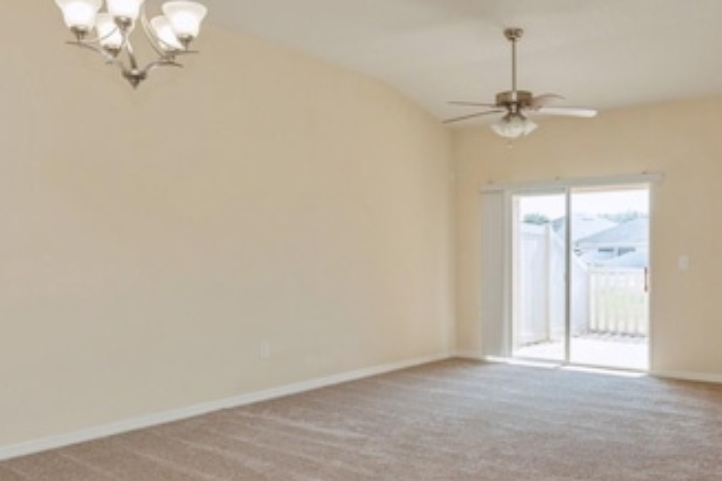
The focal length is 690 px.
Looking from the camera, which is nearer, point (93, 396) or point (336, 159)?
point (93, 396)

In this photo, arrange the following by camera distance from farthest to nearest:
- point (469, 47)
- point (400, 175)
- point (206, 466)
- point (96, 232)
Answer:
point (400, 175) > point (469, 47) > point (96, 232) > point (206, 466)

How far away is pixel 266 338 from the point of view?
587cm

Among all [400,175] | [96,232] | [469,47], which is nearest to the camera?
[96,232]

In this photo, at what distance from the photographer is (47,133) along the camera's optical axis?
4.47 m

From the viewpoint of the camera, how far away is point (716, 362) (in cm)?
649

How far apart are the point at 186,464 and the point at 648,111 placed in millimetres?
5530

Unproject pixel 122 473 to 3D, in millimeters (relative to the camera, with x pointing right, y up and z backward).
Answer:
(-1330, -1304, -3877)

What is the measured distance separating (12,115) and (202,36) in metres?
1.61

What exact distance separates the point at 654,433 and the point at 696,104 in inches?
140

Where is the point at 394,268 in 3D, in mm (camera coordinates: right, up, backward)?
(352, -296, -7313)

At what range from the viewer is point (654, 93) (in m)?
6.61

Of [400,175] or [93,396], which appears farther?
[400,175]

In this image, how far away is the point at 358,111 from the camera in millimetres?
6889

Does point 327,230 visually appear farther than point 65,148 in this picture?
Yes

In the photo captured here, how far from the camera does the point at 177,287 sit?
520cm

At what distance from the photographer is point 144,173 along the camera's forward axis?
5001 millimetres

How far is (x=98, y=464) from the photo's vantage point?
4047 mm

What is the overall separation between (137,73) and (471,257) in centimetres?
546

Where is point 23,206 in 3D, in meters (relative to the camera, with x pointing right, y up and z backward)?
(-2.08, 0.21, -4.34)

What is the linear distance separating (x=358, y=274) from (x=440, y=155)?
2101 millimetres

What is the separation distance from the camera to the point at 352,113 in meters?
6.81

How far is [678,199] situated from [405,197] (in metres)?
2.75
